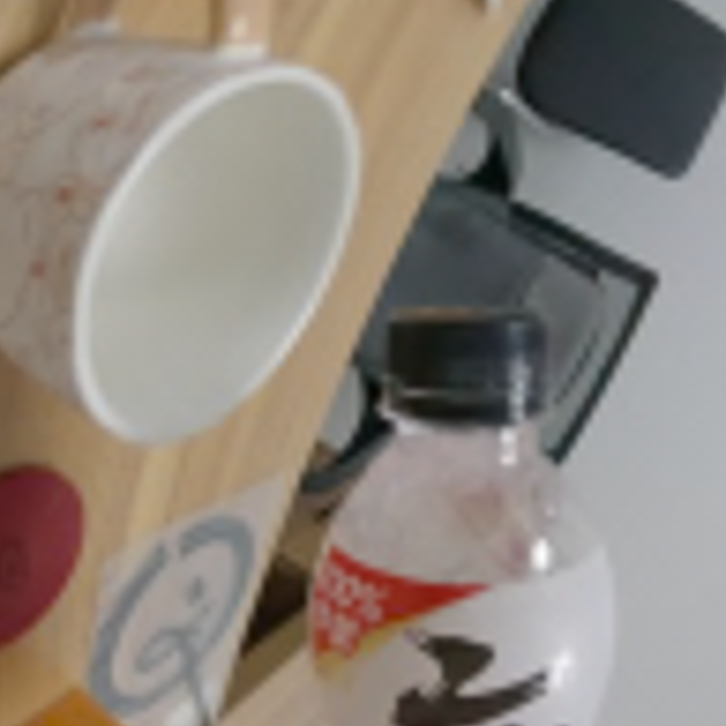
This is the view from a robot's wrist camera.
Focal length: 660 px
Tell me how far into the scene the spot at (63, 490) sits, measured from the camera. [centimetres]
around 24.7 cm
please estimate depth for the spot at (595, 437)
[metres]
around 1.427 m
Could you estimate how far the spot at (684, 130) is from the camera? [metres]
around 1.095 m
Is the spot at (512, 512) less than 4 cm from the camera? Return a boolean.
false
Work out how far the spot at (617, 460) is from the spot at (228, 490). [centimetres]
around 122.6 cm
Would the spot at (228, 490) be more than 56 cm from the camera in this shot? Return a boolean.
false
